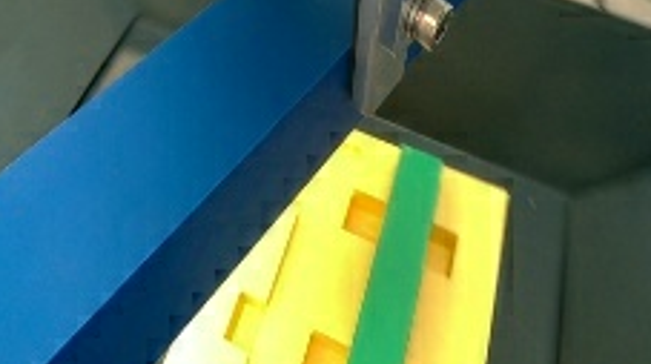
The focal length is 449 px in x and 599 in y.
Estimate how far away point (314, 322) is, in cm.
35.8
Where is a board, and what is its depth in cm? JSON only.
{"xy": [485, 339], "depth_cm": 34.4}
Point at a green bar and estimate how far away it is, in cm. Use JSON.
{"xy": [385, 311], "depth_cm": 33.0}
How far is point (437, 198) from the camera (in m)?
0.371
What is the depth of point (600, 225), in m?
0.409
